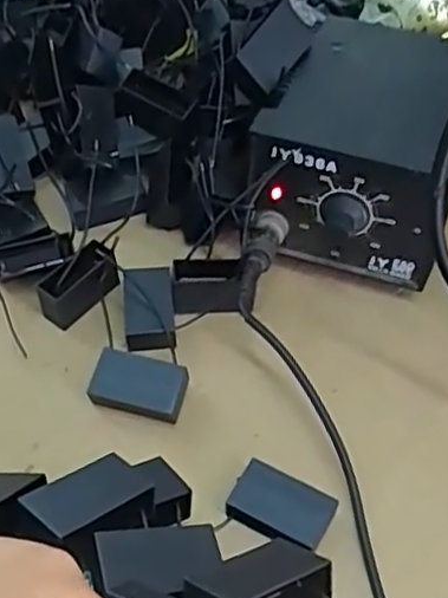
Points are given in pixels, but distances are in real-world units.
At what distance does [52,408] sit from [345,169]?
0.667 feet

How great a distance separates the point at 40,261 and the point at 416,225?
21.6 cm

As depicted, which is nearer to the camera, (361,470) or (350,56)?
(361,470)

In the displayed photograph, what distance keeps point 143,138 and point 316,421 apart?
22.0 cm

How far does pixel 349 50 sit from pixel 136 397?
0.242m

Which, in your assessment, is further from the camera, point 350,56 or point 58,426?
point 350,56

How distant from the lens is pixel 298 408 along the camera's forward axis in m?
0.388

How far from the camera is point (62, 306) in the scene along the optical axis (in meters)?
0.416

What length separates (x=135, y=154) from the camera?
19.10 inches

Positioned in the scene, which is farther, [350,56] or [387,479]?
[350,56]

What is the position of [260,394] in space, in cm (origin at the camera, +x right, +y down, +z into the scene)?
(2.0, 5.2, 39.3)

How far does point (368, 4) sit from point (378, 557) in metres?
0.407

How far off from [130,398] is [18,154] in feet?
0.640

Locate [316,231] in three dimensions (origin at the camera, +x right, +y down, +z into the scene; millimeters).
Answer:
(54, -39, 435)

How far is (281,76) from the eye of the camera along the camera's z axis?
0.433 m

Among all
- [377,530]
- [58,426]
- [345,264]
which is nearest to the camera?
[377,530]

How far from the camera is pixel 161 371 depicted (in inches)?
15.21

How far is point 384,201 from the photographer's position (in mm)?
404

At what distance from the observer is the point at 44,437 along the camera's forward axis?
0.384 m

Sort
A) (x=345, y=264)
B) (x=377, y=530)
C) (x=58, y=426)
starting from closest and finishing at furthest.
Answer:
(x=377, y=530) → (x=58, y=426) → (x=345, y=264)

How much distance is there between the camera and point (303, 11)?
48.3cm

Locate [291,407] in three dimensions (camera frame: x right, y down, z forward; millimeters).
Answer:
(36, 58, 387)

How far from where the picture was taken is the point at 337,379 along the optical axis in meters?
0.405
